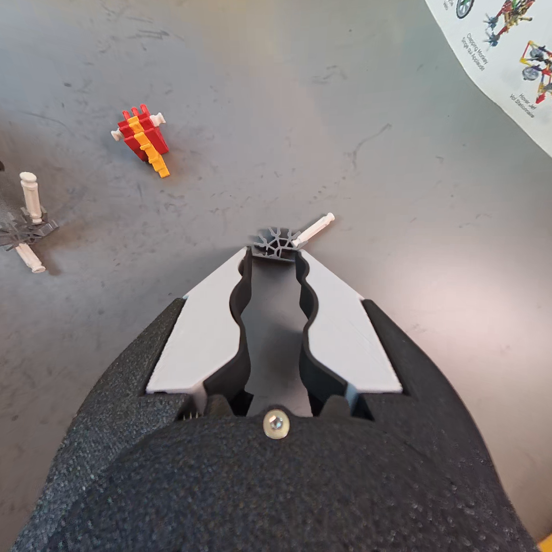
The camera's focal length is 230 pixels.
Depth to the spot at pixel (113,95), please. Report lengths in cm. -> 16.6 centimetres
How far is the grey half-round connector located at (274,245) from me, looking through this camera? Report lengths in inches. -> 6.1 inches
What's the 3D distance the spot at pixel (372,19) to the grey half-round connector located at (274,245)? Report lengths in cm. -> 19.2 centimetres
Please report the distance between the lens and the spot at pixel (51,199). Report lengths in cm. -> 15.6 centimetres
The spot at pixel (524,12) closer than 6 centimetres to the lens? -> no
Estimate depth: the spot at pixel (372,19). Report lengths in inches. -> 7.0 inches
